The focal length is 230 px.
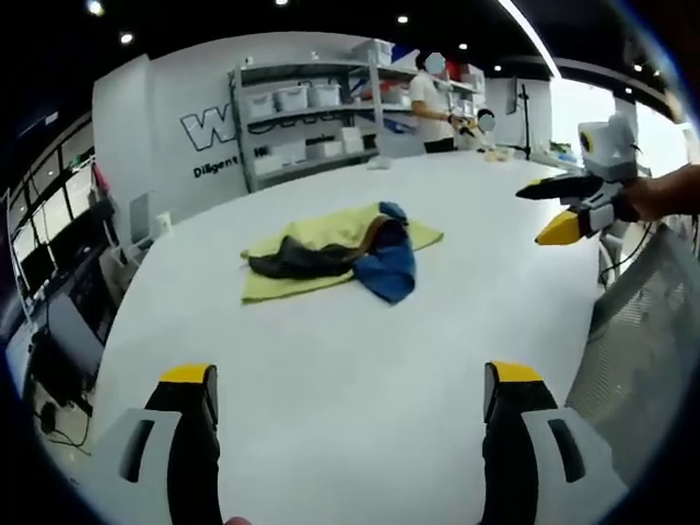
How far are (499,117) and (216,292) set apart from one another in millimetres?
5596

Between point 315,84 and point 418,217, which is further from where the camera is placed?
point 315,84

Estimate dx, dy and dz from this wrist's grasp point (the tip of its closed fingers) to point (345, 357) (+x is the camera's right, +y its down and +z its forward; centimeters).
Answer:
(-0.6, 4.2, 8.8)

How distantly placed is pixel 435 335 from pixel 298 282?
7.89 inches

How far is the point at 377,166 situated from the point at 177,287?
0.977 metres

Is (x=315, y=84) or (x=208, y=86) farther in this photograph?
(x=315, y=84)

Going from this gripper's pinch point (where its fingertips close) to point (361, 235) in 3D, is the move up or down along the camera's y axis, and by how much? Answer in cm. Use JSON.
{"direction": "up", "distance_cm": 9.2}

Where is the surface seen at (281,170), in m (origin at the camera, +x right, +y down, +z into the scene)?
(-0.687, -0.867, 2.004)

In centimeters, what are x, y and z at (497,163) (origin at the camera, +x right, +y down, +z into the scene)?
(86.2, -59.3, 112.0)

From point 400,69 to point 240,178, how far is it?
95.15 inches

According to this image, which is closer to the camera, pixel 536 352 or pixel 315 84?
pixel 536 352

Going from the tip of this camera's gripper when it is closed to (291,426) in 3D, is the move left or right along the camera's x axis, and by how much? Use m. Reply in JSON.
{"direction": "left", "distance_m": 0.050}

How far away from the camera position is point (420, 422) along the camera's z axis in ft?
0.474

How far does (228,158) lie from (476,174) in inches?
95.96

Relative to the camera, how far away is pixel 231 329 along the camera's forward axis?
25.7cm

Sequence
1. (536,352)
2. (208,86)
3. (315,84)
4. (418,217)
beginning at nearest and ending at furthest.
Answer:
(536,352), (418,217), (208,86), (315,84)

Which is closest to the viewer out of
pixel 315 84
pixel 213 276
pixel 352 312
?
pixel 352 312

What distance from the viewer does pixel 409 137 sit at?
4.857 ft

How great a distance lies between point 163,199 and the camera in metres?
1.798

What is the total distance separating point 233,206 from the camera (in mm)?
835

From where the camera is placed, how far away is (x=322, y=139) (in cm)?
267.0

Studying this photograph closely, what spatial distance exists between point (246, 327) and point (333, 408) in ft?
0.505

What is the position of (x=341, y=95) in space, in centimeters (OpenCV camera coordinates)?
(-16.8, -222.0, 253.2)

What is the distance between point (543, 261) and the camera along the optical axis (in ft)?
0.941

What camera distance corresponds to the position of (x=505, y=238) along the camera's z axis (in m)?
0.364

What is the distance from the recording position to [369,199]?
629 millimetres

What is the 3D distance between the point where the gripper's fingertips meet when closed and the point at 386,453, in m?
0.094
